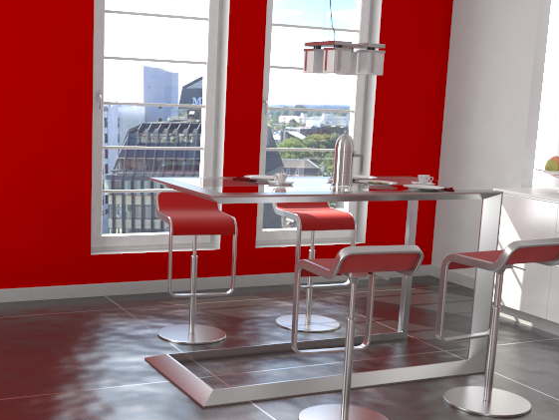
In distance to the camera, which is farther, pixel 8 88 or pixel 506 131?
pixel 506 131

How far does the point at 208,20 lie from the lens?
21.1ft

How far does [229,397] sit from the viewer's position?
418 cm

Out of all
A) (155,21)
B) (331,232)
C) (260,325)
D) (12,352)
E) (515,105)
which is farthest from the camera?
(331,232)

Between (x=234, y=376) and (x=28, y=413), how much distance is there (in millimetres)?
1135

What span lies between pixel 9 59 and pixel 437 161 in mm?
3589

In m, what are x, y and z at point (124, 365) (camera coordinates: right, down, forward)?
(-0.83, 0.83, 4.65)

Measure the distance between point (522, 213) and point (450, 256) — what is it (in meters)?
1.87

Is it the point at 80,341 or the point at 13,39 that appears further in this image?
the point at 13,39

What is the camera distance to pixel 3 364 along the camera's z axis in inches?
179

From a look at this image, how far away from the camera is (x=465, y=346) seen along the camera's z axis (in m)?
5.41

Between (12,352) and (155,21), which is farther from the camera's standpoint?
(155,21)

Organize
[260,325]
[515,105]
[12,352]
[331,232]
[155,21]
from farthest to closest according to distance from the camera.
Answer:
1. [331,232]
2. [515,105]
3. [155,21]
4. [260,325]
5. [12,352]

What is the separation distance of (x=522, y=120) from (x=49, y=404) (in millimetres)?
4185

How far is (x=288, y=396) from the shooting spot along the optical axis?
4.30 metres

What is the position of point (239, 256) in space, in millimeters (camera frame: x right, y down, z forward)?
(-304, 357, 6699)

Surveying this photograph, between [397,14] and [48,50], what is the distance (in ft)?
9.16

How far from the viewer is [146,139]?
20.8 feet

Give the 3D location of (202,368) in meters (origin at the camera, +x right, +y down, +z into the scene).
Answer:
(-0.41, 0.85, 4.68)

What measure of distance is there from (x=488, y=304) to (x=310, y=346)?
3.42 ft

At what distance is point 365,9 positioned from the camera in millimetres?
7061

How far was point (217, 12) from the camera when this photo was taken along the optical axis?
21.2 feet

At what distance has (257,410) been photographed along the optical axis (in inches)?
161
